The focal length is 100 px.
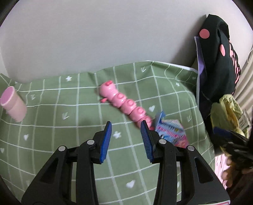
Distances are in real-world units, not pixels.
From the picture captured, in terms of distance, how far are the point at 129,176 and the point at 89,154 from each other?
4.61 inches

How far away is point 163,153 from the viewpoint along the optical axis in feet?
0.205

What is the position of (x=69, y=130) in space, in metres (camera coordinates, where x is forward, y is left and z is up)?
(0.152, 0.104, -0.054)

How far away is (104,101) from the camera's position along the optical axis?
21.0 centimetres

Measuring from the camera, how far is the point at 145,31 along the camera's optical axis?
175mm

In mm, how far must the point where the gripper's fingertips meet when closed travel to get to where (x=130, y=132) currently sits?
62

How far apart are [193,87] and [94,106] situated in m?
0.312

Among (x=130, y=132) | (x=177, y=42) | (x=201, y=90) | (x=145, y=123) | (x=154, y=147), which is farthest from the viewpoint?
(x=201, y=90)

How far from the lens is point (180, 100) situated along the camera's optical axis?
0.215 m

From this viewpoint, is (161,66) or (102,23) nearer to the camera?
(102,23)

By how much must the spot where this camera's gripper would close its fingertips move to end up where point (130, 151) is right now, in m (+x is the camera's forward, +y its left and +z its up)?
(0.030, -0.009, -0.058)

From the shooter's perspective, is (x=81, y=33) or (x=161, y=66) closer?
(x=81, y=33)

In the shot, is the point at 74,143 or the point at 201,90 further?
the point at 201,90

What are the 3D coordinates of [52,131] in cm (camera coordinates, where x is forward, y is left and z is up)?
(13.8, 13.7, -5.7)

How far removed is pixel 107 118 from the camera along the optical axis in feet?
0.625

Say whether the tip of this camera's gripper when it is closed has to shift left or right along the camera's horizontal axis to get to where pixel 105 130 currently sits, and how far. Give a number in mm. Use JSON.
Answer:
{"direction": "left", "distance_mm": 20}

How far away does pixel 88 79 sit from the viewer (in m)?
0.225

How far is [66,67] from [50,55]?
50 millimetres

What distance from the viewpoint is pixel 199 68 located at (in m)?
0.211

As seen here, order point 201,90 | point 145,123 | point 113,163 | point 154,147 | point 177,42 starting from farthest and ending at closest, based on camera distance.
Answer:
1. point 201,90
2. point 177,42
3. point 113,163
4. point 145,123
5. point 154,147

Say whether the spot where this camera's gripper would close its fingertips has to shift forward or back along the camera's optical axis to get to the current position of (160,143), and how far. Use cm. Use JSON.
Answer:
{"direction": "back", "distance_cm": 5.7}

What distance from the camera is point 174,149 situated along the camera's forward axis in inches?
2.52

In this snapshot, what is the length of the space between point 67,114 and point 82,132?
0.164 feet

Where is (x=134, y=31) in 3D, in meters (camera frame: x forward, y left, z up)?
(0.173, -0.019, 0.152)

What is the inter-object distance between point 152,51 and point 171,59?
8.1cm

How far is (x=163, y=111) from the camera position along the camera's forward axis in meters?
0.221

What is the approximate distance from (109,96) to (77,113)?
0.249ft
